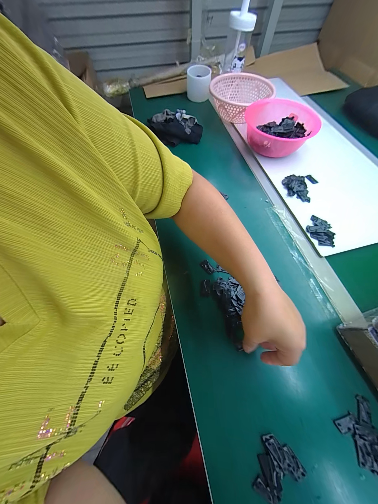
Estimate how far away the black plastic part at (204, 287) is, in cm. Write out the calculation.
Endpoints: (205, 279), (205, 297)
Actual span ≈ 3.7 cm
Span in the image = 297 - 279 = 18 px
Focal length ≈ 160 px
Distance = focal length * actual span / span in the image = 160 * 3.7 / 18 = 32.9 cm
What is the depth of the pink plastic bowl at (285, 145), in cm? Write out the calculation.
Endpoints: (246, 124), (322, 124)
Actual span ≈ 22.3 cm
Span in the image = 322 - 246 = 76 px
Distance = focal length * actual span / span in the image = 160 * 22.3 / 76 = 46.9 cm
